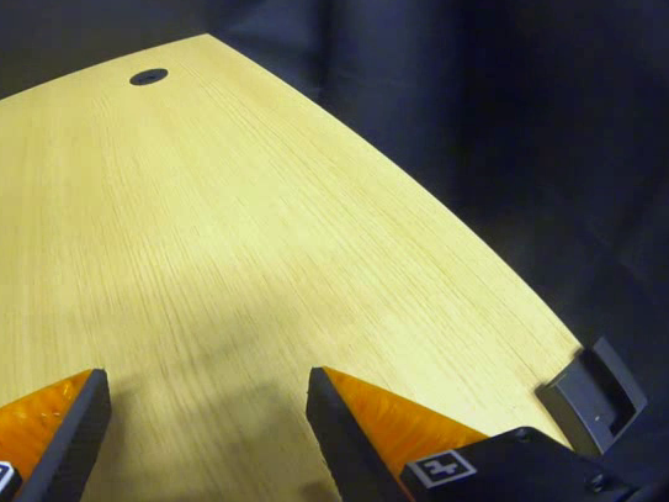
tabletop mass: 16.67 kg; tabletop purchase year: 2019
- What's the depth to pixel (x=402, y=135) (cm)? Round it.
- 58 centimetres
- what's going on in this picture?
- a gripper with orange and black fingers is held over a bare, light wood-grain table, with dark fabric-like material behind it.
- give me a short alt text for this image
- gripper fingers above an empty pale wooden tabletop against a dark backdrop.
- Pixel (x=506, y=153) and pixel (x=107, y=318): distance (cm)? Round it.
- 49 centimetres
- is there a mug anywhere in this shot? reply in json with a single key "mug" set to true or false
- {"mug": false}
- Straight-line distance, the pale wood-grain worktop at pixel (x=200, y=244) to pixel (x=385, y=37) (cm)? Round it.
- 44 centimetres
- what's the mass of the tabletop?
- the tabletop's mass is 16.67 kg.
- What depth would a depth sensor at the camera report for the pale wood-grain worktop at pixel (x=200, y=244) (cm)? Round it.
- 26 centimetres
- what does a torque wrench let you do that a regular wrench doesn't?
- it lets you tighten a bolt to a specific, set torque.
